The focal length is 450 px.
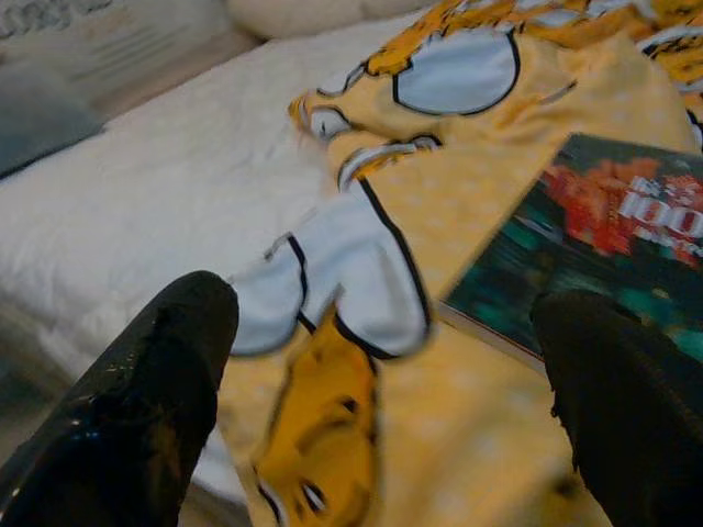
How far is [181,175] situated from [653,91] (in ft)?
1.94

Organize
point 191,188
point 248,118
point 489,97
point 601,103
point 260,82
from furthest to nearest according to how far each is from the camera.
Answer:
point 260,82
point 248,118
point 191,188
point 489,97
point 601,103

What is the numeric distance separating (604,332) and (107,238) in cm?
61.9

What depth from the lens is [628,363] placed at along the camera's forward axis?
7.0 centimetres

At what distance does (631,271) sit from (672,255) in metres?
0.03

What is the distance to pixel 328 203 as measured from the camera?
34.8cm

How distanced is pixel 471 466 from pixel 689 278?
0.15 m

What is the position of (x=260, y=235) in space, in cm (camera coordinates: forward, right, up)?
(45.8, -9.1, 2.6)

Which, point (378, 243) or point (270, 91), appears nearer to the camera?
point (378, 243)

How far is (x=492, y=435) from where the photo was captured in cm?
18.4

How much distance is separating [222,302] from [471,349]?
5.87 inches

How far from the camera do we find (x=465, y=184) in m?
0.32

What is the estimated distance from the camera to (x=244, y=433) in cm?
29.9

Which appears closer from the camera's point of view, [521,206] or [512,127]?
[521,206]

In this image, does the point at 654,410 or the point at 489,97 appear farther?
the point at 489,97

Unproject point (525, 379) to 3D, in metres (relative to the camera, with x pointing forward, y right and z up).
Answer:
(0.199, 0.079, -0.053)

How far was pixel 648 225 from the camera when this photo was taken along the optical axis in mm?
255

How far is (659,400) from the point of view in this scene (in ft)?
0.21

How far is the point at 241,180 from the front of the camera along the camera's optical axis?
0.58m

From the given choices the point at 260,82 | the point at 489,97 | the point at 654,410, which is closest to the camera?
the point at 654,410

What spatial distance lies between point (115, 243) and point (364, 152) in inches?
13.78

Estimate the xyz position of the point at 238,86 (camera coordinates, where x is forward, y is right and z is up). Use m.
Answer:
(1.058, -0.263, 0.417)

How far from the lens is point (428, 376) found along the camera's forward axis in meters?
0.21
